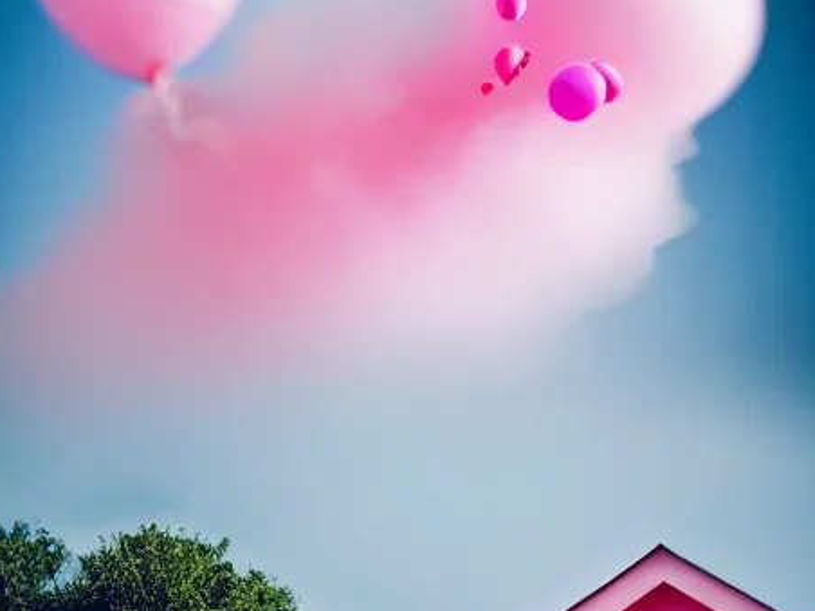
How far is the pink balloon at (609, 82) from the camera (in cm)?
1161.7
